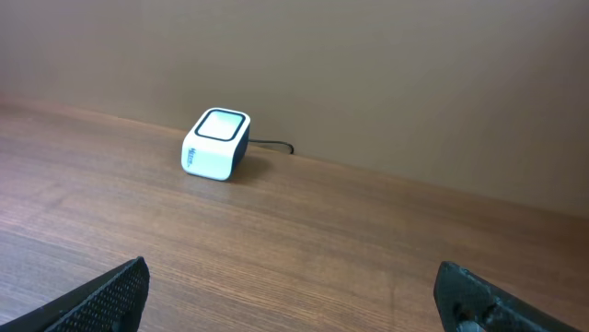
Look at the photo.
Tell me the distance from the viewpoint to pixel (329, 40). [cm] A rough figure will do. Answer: Its depth is about 54cm.
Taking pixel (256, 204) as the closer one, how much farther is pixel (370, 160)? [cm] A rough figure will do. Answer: I'd say 16cm.
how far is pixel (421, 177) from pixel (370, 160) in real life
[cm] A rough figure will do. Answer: Straight line: 11cm.
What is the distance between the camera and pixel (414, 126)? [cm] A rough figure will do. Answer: Somewhere near 58cm.
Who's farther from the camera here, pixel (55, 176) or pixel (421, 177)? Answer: Probably pixel (421, 177).
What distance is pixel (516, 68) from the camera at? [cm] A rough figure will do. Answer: Depth: 50cm.
